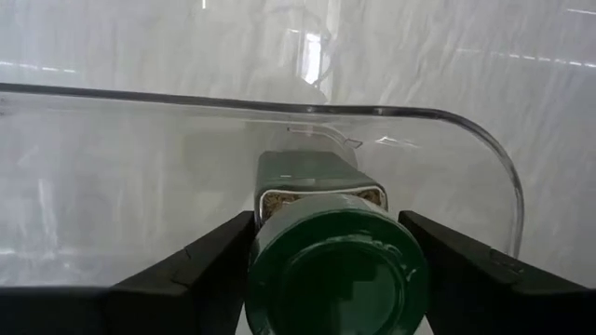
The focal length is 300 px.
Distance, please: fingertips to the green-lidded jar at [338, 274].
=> I'd put it at 3.4 cm.
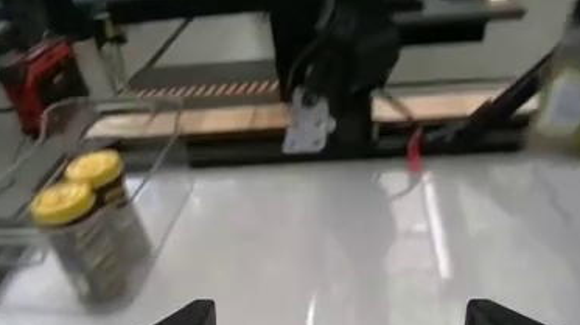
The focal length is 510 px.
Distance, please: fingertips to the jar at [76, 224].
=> I'd put it at 35.6 cm.
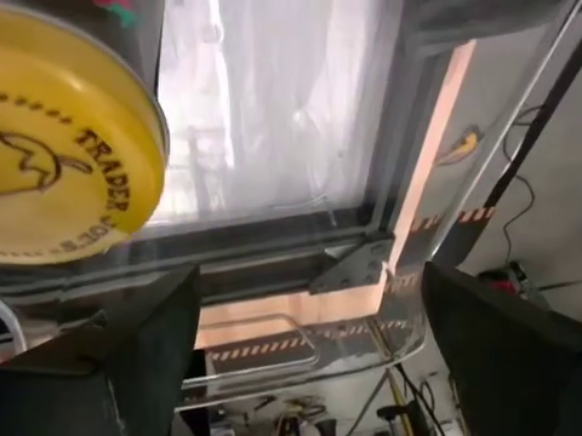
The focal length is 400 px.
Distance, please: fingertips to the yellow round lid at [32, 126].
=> I'd put it at 7.6 cm.
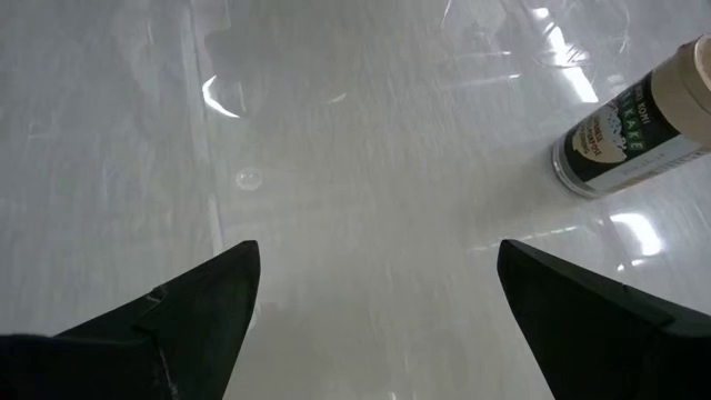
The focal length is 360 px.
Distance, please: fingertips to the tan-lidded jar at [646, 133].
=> I'd put it at 19.0 cm.
